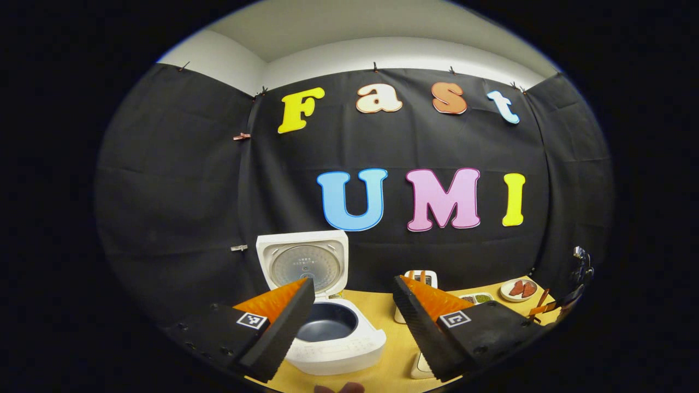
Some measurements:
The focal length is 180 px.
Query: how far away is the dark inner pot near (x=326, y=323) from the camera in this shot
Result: 16.6 in
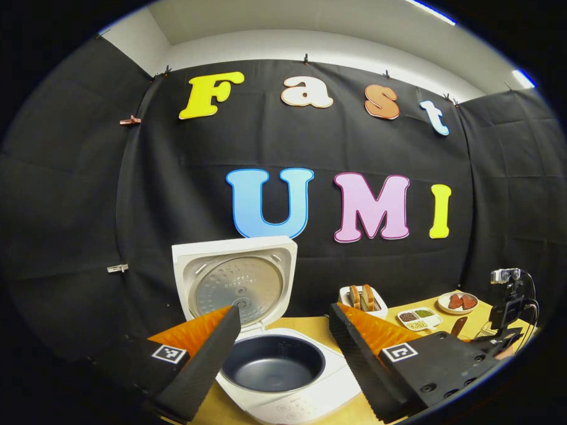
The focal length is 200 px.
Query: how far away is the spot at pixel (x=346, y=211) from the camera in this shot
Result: 29.1 in
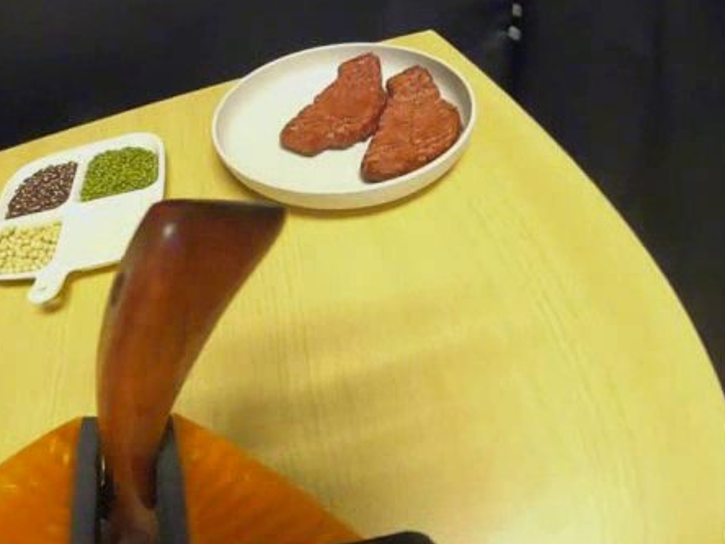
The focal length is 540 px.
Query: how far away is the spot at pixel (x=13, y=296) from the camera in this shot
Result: 12.3 in
